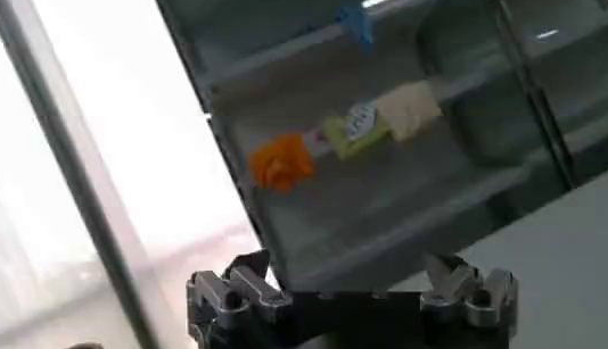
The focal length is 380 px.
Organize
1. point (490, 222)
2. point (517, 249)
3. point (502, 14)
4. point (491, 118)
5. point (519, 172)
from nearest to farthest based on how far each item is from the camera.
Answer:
point (517, 249) < point (502, 14) < point (519, 172) < point (491, 118) < point (490, 222)

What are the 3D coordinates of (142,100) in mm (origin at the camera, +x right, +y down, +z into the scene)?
(-720, -332, 1711)

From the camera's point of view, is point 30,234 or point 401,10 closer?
point 401,10

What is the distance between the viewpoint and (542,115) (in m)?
1.15

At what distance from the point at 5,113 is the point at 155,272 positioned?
95.5cm

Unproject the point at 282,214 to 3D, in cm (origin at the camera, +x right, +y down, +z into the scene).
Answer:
(-8.3, 16.1, 153.4)

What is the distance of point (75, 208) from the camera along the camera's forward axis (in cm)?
170.7

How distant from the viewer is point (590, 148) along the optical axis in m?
1.39

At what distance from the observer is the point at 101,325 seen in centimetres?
171.4

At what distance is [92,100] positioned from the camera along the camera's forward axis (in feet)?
5.60

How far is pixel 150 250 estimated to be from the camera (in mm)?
1718

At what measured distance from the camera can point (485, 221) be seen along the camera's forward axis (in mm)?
1590

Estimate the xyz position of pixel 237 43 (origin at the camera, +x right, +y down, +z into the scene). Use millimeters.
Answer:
(-276, -546, 1567)

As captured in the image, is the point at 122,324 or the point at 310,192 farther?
the point at 122,324

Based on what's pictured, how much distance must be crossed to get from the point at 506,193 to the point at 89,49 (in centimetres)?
192.0

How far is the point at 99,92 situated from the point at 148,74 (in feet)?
0.75

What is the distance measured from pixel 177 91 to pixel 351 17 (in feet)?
2.92

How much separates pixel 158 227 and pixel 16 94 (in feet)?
2.79

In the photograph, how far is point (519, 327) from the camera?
40.1cm

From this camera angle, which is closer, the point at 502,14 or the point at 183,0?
the point at 502,14

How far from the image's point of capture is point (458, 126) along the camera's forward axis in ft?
5.17

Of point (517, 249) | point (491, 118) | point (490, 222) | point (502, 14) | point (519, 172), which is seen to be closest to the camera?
point (517, 249)

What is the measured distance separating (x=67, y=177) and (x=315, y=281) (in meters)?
1.24
